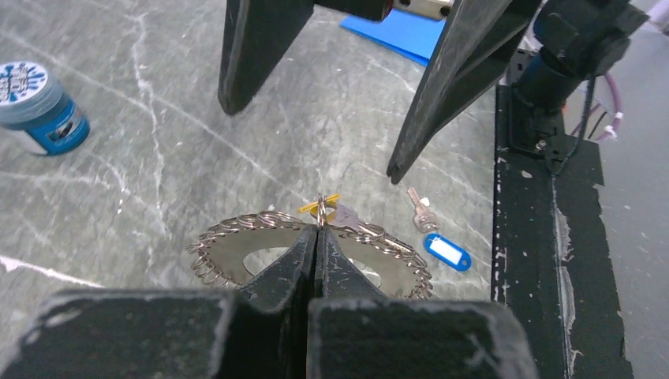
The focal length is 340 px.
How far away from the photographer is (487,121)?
1.405 feet

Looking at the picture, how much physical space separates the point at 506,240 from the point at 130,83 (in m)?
0.468

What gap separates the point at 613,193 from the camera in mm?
380

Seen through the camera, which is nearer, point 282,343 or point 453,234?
point 282,343

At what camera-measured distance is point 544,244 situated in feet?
1.125

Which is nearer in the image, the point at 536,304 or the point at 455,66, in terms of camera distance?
the point at 455,66

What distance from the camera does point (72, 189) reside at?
334mm

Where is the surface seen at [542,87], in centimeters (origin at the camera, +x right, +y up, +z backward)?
(25.0, 12.5, -40.5)

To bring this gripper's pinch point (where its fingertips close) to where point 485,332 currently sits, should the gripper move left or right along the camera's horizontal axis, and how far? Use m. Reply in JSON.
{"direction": "right", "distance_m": 0.020}

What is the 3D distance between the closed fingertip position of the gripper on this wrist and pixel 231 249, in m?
0.058

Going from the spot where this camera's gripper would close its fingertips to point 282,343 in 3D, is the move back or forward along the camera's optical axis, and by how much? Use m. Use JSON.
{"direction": "back", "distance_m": 0.100}

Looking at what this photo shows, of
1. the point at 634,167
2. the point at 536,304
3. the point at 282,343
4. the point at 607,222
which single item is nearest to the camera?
the point at 282,343

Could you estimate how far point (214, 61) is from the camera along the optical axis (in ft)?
1.461

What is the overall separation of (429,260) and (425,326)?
0.310m

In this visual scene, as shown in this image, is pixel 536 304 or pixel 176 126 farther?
pixel 176 126

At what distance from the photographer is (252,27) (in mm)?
130

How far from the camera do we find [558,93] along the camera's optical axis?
0.402 meters

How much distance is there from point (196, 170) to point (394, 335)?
36.0 centimetres

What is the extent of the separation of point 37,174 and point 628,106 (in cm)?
71.8

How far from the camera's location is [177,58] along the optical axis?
443 millimetres

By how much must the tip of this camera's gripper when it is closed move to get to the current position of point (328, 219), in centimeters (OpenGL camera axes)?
(0.4, 0.5, -0.7)

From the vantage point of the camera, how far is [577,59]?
13.50 inches

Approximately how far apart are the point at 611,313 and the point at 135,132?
512 millimetres

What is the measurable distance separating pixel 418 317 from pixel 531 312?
338mm

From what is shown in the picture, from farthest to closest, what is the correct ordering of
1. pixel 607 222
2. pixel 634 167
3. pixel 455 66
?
pixel 634 167
pixel 607 222
pixel 455 66

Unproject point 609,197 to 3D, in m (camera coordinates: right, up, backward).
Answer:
(0.308, -0.007, -0.376)

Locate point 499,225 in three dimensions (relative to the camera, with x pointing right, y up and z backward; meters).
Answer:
(0.172, -0.035, -0.351)
